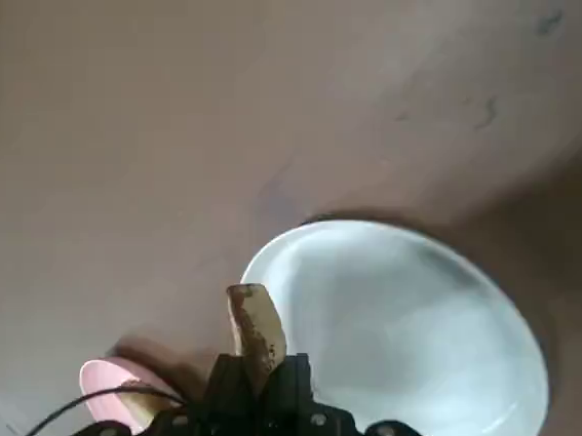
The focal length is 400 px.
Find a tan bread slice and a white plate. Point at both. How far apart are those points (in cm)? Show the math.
Tan bread slice: at (259, 335), depth ≈ 14.1 cm
White plate: at (412, 338), depth ≈ 23.0 cm
Offset in the image plane ≈ 8.5 cm
Depth offset = 23.0 − 14.1 = 8.9 cm
Straight-line distance = √(offset in the image plane² + depth offset²) = √(8.5² + 8.9²) = 12.3 cm
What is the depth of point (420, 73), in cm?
17.3
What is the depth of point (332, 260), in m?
0.233
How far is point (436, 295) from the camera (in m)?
0.209
